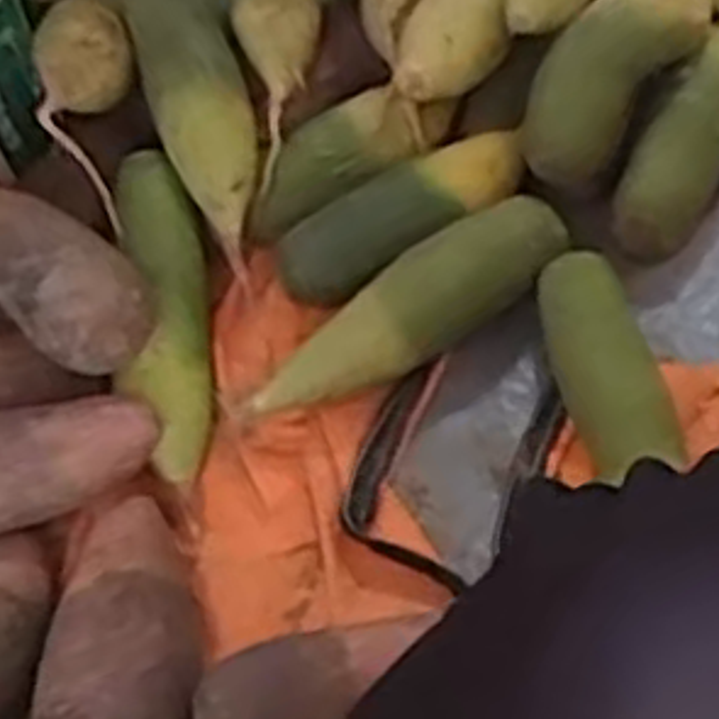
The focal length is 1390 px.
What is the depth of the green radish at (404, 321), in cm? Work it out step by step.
Opposite edges: (250, 420), (547, 203)
Physical size ~ 21.3 cm
Apparent size = sqrt((547 - 250)**2 + (420 - 203)**2) = 368 px
Depth = focal length * physical size / apparent size = 1390 * 21.3 / 368 = 80.5 cm
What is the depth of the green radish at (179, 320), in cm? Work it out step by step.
Opposite edges: (166, 162), (164, 481)
Physical size ~ 18.3 cm
Apparent size = sqrt((166 - 164)**2 + (481 - 162)**2) = 319 px
Depth = focal length * physical size / apparent size = 1390 * 18.3 / 319 = 79.7 cm
